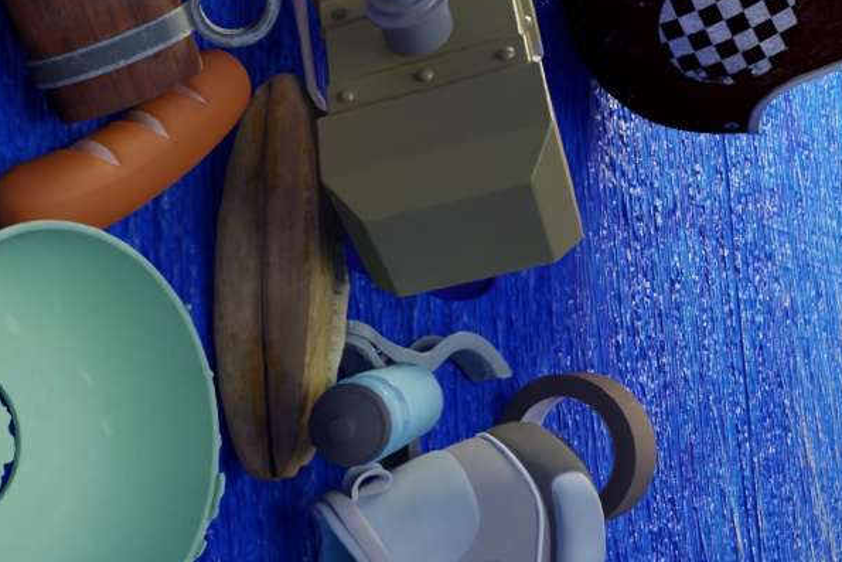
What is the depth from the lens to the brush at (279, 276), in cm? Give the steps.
Opposite edges: (279, 74), (279, 479)
Real size across the view ≈ 19.5 cm
Size in the image = 479 − 74 = 405 px
Focal length ≈ 1300 px
Depth = focal length × real size ÷ size in the image = 1300 × 19.5 ÷ 405 = 62.6 cm
